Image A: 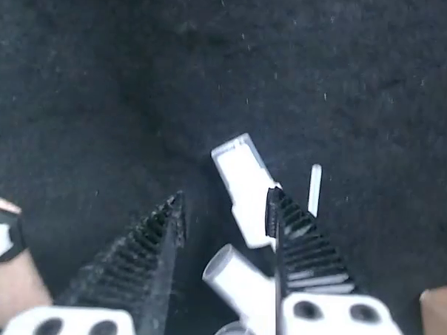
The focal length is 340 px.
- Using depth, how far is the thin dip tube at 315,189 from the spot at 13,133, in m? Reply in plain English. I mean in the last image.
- From the thin dip tube at 315,189 to the spot at 13,133 it is 0.130 m.
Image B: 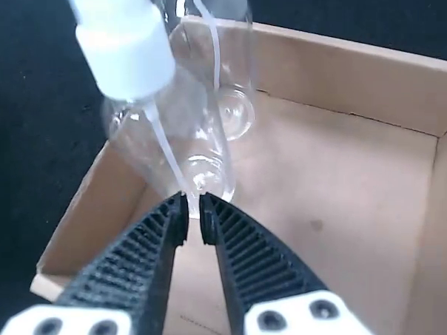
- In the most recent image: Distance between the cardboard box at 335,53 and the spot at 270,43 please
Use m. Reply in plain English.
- A string stretched from the cardboard box at 335,53 to the spot at 270,43 would measure 0.032 m.
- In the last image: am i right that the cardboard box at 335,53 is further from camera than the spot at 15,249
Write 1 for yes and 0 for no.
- 0
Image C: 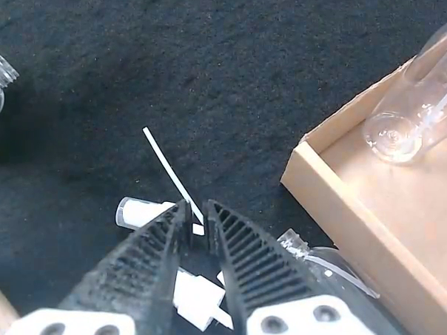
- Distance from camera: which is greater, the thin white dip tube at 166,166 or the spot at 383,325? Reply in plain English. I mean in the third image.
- Of the thin white dip tube at 166,166 and the spot at 383,325, the more remote from the camera is the thin white dip tube at 166,166.
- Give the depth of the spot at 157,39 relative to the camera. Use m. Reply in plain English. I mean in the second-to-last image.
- Judging by eye, the spot at 157,39 is 0.090 m from the camera.
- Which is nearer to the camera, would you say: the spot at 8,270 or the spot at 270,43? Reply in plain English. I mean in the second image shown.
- Weighing the spot at 8,270 against the spot at 270,43 for camera distance, the nearer is the spot at 270,43.
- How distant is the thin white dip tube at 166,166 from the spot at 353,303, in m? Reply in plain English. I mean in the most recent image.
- The spot at 353,303 and the thin white dip tube at 166,166 are 0.130 m apart.
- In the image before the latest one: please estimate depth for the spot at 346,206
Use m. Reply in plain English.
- From the lens, the spot at 346,206 is about 0.177 m away.
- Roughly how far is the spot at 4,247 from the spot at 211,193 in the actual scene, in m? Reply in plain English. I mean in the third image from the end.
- The estimated distance from the spot at 211,193 to the spot at 4,247 is 0.087 m.
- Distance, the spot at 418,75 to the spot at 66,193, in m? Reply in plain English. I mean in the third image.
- Measured in 3D, the distance from the spot at 418,75 to the spot at 66,193 is 0.206 m.
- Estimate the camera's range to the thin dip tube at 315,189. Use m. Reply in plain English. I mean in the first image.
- Relative to the camera, the thin dip tube at 315,189 sits at a depth of 0.152 m.
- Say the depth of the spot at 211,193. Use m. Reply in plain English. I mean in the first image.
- The depth of the spot at 211,193 is 0.147 m.
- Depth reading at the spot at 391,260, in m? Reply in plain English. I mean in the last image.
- The estimated depth of the spot at 391,260 from the camera is 0.146 m.
